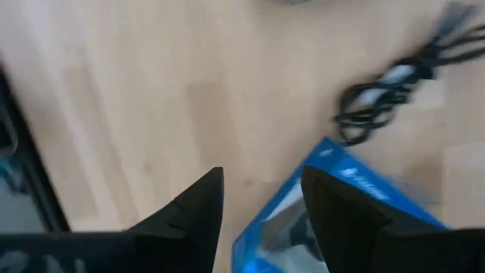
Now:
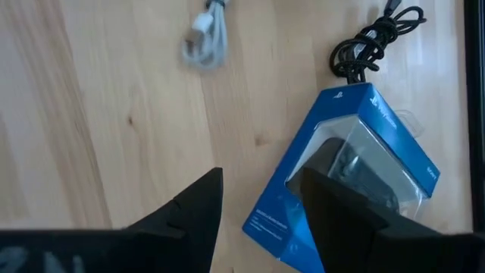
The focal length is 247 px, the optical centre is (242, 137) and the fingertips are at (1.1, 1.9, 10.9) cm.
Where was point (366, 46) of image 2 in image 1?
[383, 93]
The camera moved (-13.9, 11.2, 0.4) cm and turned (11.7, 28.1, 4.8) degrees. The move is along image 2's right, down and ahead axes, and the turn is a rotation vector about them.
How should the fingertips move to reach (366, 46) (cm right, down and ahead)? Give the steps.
Match in image 1: (383, 93)
Lens distortion: small
Without the rotation = (383, 93) rotated by (-11.7, -28.1, -4.8) degrees = (246, 142)
Parallax in x = 246 - 366 = -120 px
Pixels from centre = 246 - 242 = 4 px
Depth = (focal length * move right - pixels from centre * move ahead) / parallax = (247 * (-13.9) - 4 * 0.4) / (-120) = (-3433.3 - 1.6) / (-120) = -3434.9 / (-120) = 28.6 cm
Right of the camera: about 14.5 cm
Down from the camera: about -10.6 cm
From the fingertips = (right, down, depth) - fingertips = (14.5, -10.6, 28.6) - (1.1, 1.9, 10.9) = (13.4, -12.5, 17.7) cm
Between the fingers? no
